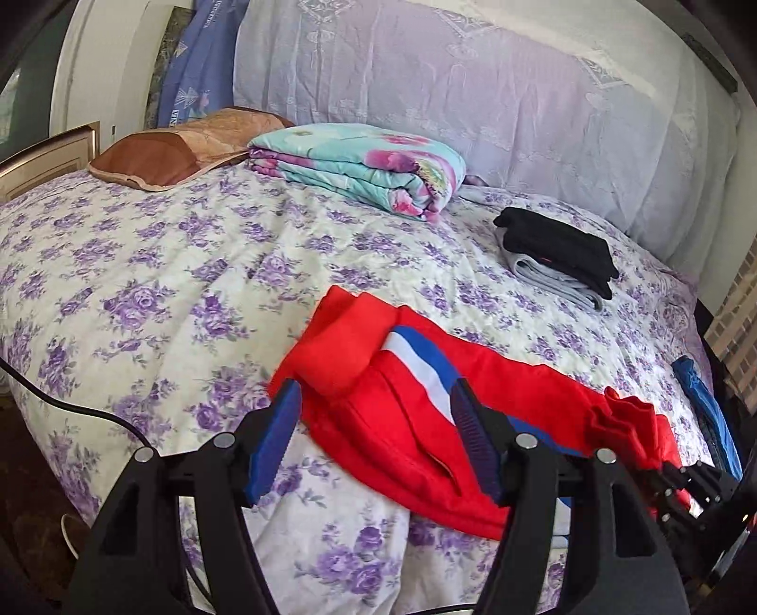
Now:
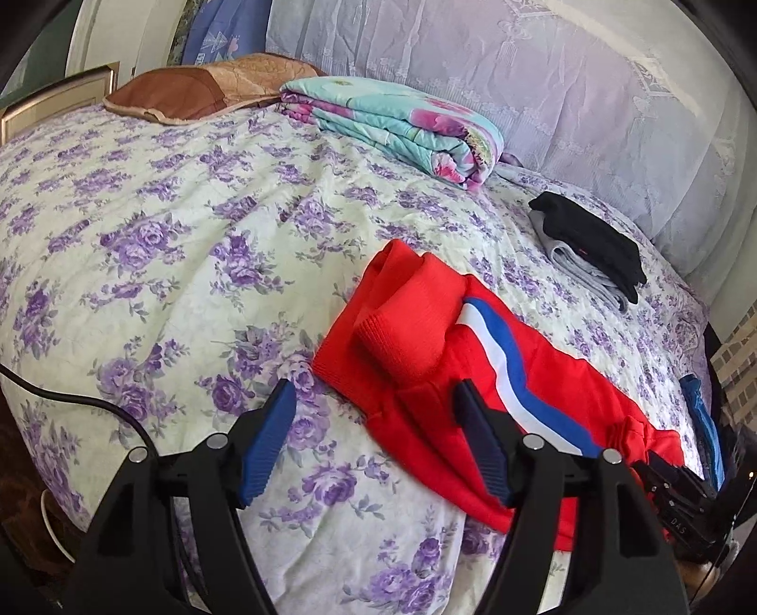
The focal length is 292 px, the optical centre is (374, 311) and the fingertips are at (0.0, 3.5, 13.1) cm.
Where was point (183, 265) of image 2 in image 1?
[171, 323]
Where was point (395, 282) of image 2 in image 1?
[325, 323]
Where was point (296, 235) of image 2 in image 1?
[260, 290]
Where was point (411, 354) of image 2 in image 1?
[332, 379]
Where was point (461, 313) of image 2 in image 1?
[386, 341]
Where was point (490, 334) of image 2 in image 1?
[417, 355]
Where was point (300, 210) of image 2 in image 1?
[263, 267]
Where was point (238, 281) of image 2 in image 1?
[213, 333]
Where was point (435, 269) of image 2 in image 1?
[364, 306]
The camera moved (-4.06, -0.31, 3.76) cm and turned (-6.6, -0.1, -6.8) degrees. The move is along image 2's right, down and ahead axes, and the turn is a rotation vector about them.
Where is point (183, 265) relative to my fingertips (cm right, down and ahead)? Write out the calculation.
Same point in image 1: (171, 323)
Lens distortion: too large to triangulate
Depth by eye ≈ 15.0 cm
Right of the camera ≈ -11.8 cm
Down from the camera ≈ -2.8 cm
From the fingertips = (right, down, depth) − fingertips = (-11.8, -2.8, 15.0) − (0.0, 3.5, 13.1) = (-11.8, -6.3, 1.9) cm
If I closed now, would that point be between the fingertips? no
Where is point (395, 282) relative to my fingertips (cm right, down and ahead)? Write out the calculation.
Same point in image 1: (325, 323)
Lens distortion: small
Corrected for the turn = (325, 323) rotated by (6.6, 0.1, 6.8) degrees = (326, 284)
Parallax in x = 326 − 395 = -69 px
Pixels from centre = 326 − 374 = -48 px
Depth = (focal length × move right − pixels from centre × move ahead) / parallax = (292 × (-4.06) − (-48) × 3.76) / (-69) = (-1185.52 − (-180.48)) / (-69) = -1005.04 / (-69) = 14.6 cm
Right of the camera = (x − centre x) × depth / focal length = (395 − 374) × 14.6 / 292 = 1.0 cm
Down from the camera = (y − centre y) × depth / focal length = (282 − 311) × 14.6 / 292 = -1.4 cm
From the fingertips = (right, down, depth) − fingertips = (1.0, -1.4, 14.6) − (0.0, 3.5, 13.1) = (1.0, -4.9, 1.5) cm
If I closed now, would that point be between the fingertips? no
